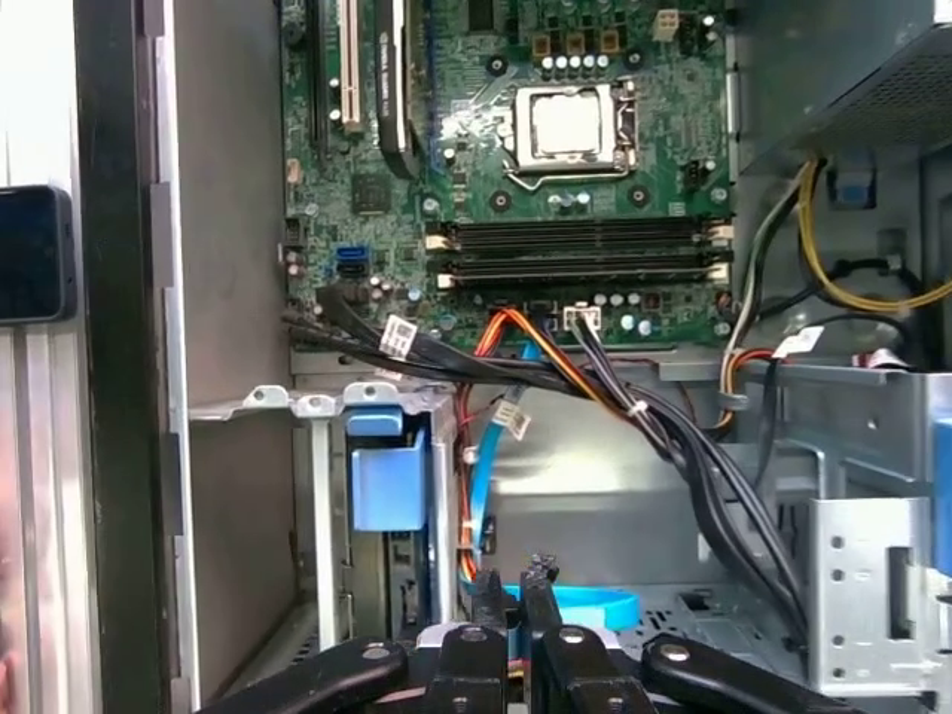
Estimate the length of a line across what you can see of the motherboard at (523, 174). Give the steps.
True size ≈ 24.3 cm
Edges: (286, 174), (729, 174)
Size in pixels = 729 − 286 = 443 px
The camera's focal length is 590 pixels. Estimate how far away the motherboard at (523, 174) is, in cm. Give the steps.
Depth = focal length × true size ÷ size in pixels = 590 × 24.3 ÷ 443 = 32.4 cm
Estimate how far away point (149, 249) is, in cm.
17.5
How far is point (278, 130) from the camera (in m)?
0.327
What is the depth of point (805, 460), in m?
0.250
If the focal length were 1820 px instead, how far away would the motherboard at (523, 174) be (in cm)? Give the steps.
Depth = focal length × true size ÷ size in pixels = 1820 × 24.3 ÷ 443 = 99.8 cm
